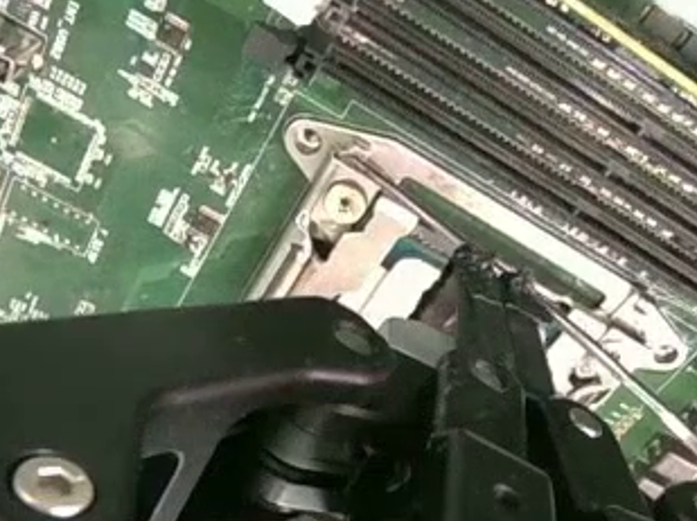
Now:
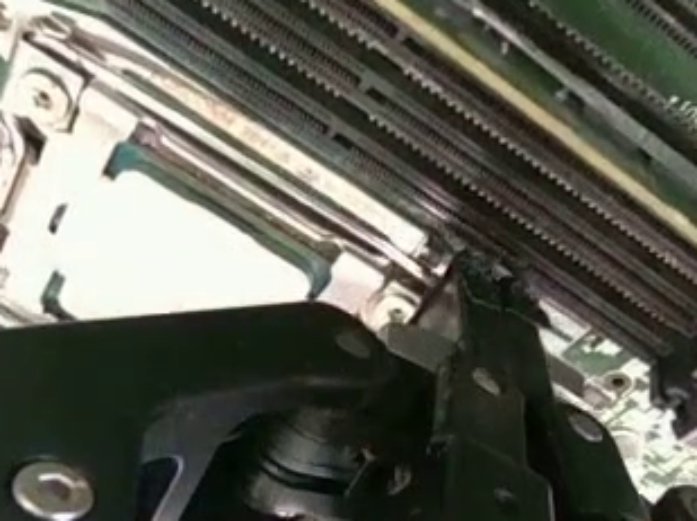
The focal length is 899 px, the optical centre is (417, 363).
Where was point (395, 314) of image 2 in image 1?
[608, 358]
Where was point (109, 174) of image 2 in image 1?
[385, 264]
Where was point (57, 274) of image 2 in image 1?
hidden
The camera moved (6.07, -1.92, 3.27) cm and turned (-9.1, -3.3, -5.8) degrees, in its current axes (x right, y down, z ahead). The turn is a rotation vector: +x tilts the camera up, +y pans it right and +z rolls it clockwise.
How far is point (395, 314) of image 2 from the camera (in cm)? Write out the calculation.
Same point in image 1: (608, 358)
Lens distortion: small
With the camera's turn undone = (608, 358) rotated by (9.1, 3.3, 5.8) degrees = (672, 236)
Disparity in x = 672 - 395 = 277 px
Pixels from centre = 672 - 417 = 255 px
Depth = (focal length * move right - pixels from centre * move ahead) / disparity = (899 * 6.07 - 255 * 3.27) / 277 = (5456.93 - 833.85) / 277 = 4623.08 / 277 = 16.7 cm
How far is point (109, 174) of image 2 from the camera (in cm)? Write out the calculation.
Same point in image 1: (385, 264)
Lens distortion: small
With the camera's turn undone = (385, 264) rotated by (9.1, 3.3, 5.8) degrees = (455, 116)
Disparity in x = 455 - 109 = 346 px
Pixels from centre = 455 - 417 = 38 px
Depth = (focal length * move right - pixels from centre * move ahead) / disparity = (899 * 6.07 - 38 * 3.27) / 346 = (5456.93 - 124.26) / 346 = 5332.67 / 346 = 15.4 cm
